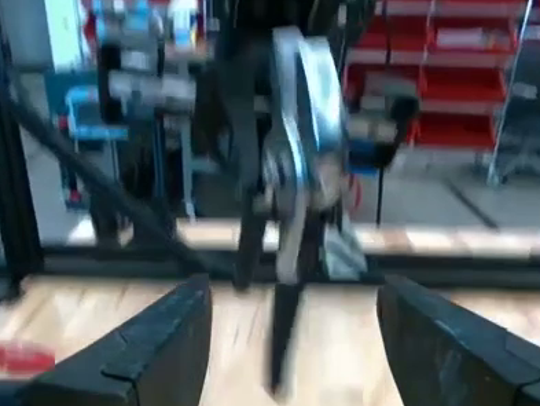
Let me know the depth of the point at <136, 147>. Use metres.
Looks like 2.56 meters.
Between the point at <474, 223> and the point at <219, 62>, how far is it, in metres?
Around 2.81 meters, point to point.
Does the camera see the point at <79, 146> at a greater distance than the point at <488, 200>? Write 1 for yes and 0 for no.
0
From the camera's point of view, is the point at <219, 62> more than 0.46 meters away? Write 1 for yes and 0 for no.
0
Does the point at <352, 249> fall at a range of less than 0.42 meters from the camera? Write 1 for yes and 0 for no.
0
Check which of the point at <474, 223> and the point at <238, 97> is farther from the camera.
The point at <474, 223> is further.
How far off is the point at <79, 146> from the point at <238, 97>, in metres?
My estimate is 2.51 meters.
